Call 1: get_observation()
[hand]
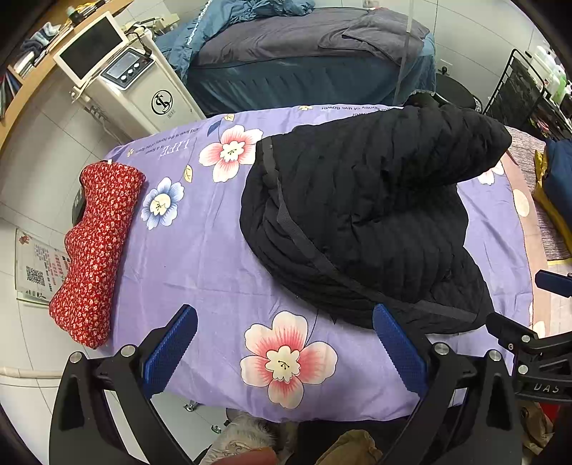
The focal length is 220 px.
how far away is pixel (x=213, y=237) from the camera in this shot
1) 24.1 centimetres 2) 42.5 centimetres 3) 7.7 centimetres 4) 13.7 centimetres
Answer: 2
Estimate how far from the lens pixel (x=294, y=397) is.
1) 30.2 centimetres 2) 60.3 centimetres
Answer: 1
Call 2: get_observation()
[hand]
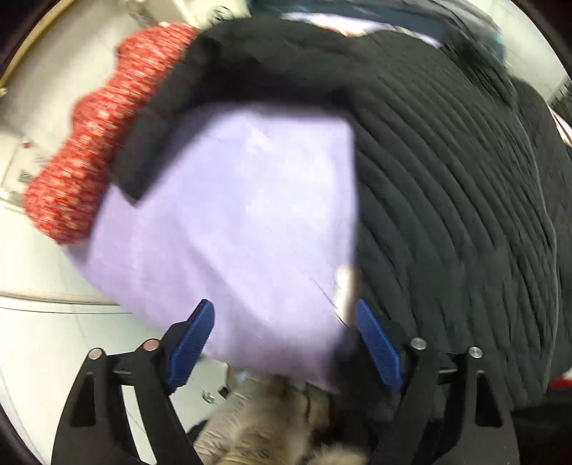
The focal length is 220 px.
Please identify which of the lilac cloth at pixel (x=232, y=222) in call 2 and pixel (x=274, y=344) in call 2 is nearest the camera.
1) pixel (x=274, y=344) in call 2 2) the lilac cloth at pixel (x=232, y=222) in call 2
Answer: 1
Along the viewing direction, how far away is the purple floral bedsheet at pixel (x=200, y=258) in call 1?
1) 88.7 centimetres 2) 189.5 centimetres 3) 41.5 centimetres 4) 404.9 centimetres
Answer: 3
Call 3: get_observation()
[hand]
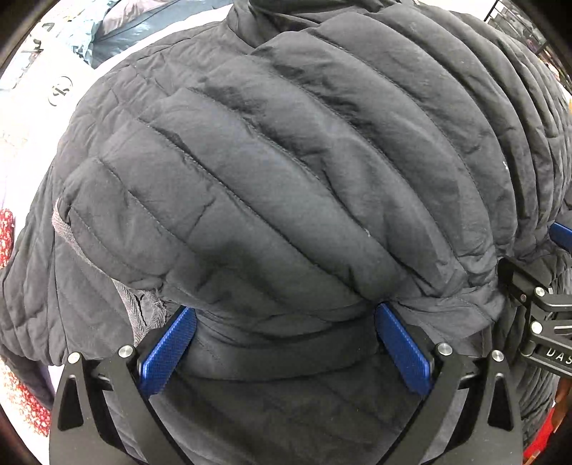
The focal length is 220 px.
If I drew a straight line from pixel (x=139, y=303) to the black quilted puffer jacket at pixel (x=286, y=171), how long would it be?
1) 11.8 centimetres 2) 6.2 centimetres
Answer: 1
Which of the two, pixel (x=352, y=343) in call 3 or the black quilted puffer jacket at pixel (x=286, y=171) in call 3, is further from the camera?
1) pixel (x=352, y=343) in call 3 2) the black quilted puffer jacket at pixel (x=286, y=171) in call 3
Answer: 1
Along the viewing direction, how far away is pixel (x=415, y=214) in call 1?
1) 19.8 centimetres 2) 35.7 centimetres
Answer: 1
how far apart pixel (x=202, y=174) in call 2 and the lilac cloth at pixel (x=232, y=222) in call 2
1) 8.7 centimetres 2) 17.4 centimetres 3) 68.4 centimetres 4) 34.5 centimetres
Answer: 1
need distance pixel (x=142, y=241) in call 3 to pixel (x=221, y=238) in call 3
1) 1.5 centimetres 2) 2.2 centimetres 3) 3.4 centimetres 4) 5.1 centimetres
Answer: 3
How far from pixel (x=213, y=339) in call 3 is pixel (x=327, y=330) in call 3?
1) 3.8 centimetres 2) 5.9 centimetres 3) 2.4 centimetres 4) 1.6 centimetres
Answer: 2
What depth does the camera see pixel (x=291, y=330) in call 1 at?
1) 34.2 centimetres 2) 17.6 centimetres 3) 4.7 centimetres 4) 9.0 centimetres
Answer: 1
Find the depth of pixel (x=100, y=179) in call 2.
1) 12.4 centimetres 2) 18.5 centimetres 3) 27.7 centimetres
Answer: 3
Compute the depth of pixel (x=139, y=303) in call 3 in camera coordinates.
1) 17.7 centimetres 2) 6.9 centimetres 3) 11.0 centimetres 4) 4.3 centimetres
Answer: 3
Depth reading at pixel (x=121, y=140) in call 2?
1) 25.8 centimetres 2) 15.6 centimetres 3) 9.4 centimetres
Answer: 1
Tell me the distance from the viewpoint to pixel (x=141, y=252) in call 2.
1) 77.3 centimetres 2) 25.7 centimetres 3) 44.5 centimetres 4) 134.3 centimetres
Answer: 2
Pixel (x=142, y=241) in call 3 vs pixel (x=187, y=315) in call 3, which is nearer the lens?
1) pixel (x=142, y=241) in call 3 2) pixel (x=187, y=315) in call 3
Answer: 1
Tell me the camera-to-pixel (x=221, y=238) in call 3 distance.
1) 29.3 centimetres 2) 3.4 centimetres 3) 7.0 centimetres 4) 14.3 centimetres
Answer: 3
